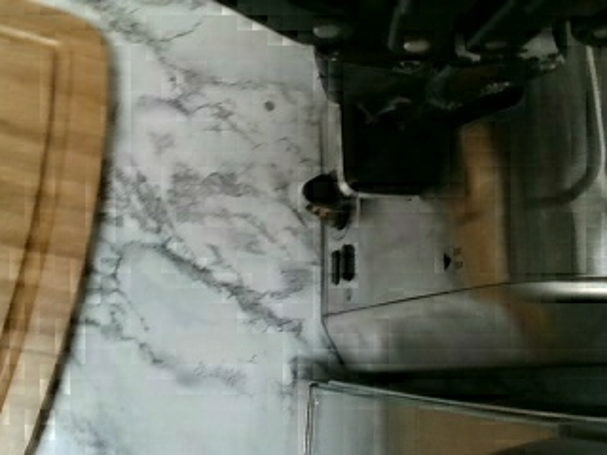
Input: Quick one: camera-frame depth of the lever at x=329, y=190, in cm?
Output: 26.4 cm.
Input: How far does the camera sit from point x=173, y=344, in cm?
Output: 28.9 cm.
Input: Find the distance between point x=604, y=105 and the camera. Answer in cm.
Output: 15.6 cm.
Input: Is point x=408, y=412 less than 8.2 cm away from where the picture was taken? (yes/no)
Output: No.
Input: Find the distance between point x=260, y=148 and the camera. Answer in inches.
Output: 12.7 in.
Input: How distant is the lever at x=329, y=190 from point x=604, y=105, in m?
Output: 0.128 m.
